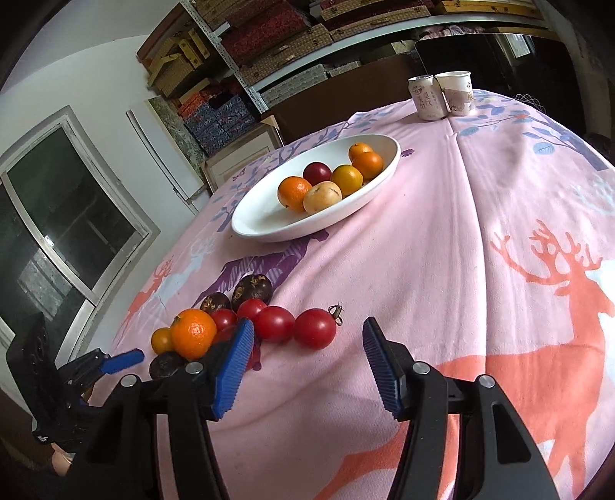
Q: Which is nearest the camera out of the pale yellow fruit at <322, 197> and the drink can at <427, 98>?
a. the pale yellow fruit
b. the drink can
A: a
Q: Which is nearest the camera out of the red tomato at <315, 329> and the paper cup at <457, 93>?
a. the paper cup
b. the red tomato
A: b
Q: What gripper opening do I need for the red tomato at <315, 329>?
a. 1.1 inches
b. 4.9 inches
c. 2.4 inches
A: a
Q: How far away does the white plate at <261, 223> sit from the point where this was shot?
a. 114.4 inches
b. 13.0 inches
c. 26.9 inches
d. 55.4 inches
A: b
